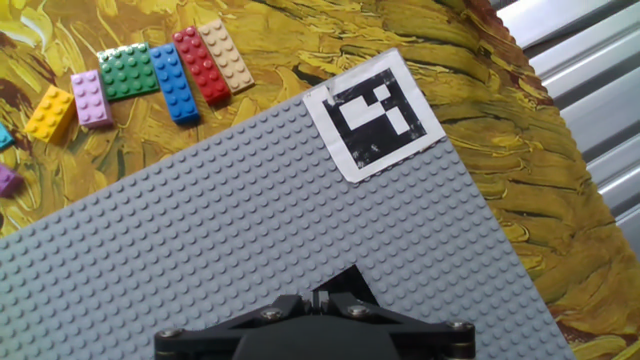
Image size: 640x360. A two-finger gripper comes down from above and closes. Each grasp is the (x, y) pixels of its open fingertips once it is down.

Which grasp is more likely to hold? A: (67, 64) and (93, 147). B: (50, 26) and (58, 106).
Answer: A

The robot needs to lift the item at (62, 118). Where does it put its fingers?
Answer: [[29, 158], [112, 62]]

